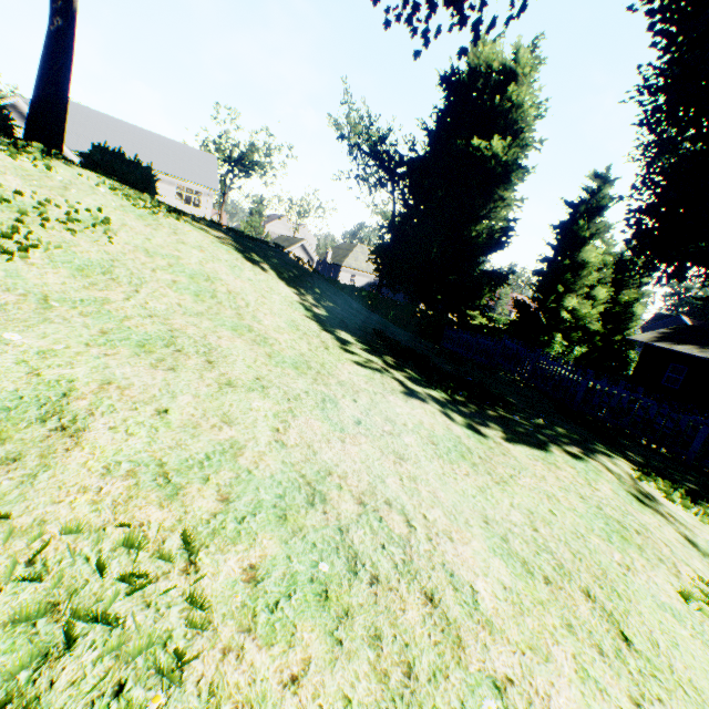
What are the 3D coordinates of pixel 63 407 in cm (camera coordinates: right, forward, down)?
(-166, 202, 30)

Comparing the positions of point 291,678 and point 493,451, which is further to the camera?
point 493,451

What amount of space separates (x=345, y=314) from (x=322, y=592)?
678cm

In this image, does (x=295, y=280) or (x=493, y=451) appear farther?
(x=295, y=280)

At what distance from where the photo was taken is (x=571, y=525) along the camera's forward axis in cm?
293

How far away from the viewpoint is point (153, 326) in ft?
11.2

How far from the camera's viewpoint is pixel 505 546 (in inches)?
93.0

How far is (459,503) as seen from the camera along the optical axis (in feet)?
8.61

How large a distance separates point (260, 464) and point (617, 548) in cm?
286

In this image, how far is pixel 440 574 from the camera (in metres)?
1.89

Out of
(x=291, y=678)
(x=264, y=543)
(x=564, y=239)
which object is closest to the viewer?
(x=291, y=678)

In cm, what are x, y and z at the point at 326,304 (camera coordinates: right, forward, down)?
(-63, 796, -113)

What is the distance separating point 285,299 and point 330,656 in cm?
571

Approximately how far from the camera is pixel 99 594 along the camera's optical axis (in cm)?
127

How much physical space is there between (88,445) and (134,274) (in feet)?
9.92

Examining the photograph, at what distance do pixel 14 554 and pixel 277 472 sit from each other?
1192mm

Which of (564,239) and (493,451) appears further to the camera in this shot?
(564,239)

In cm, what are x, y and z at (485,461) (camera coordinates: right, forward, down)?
(133, 358, 108)

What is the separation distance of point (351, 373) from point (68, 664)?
3.53 m

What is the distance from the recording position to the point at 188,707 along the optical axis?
108cm

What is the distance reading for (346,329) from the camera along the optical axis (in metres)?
6.76

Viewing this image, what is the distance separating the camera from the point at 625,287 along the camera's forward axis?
3625 centimetres

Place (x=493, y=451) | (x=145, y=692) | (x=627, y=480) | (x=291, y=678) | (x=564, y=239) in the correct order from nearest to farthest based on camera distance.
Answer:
(x=145, y=692), (x=291, y=678), (x=493, y=451), (x=627, y=480), (x=564, y=239)
